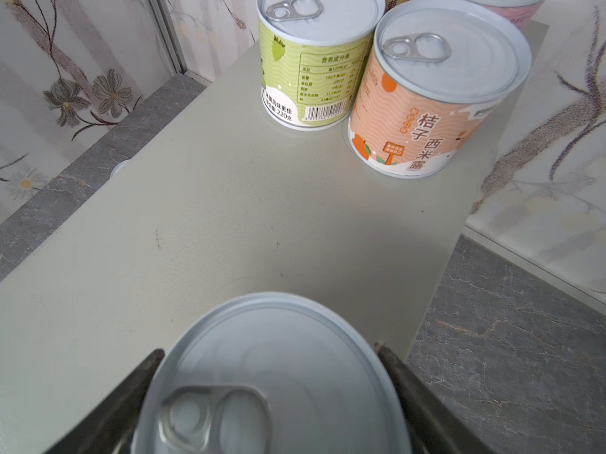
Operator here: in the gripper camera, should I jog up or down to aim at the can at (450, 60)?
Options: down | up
up

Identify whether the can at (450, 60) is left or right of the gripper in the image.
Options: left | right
right

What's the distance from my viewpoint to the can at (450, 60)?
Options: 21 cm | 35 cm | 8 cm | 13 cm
13 cm

